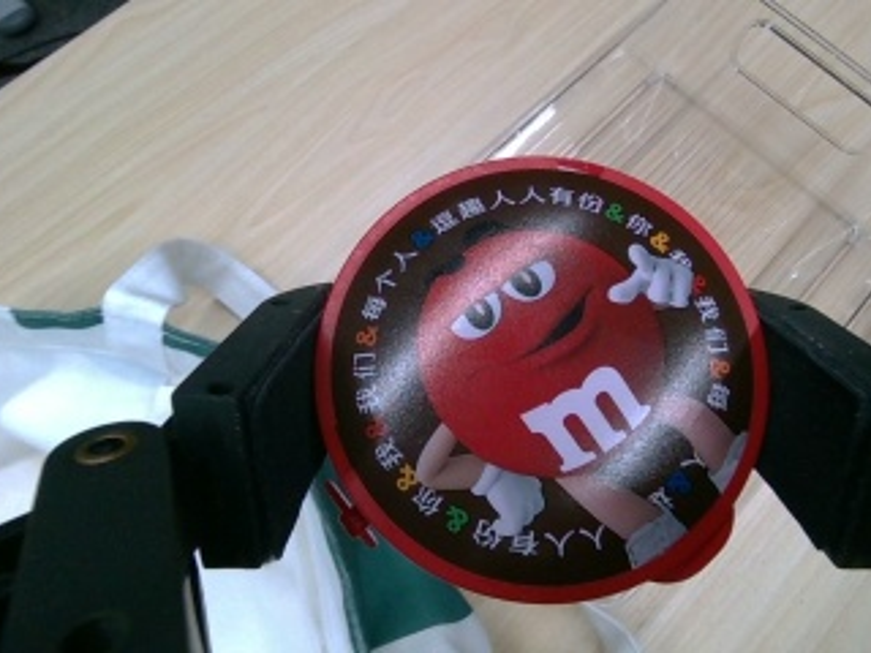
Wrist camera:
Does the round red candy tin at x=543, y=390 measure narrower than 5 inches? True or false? true
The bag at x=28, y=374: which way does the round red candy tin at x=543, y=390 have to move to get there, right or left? left
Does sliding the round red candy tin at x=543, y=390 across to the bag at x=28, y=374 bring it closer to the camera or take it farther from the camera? farther
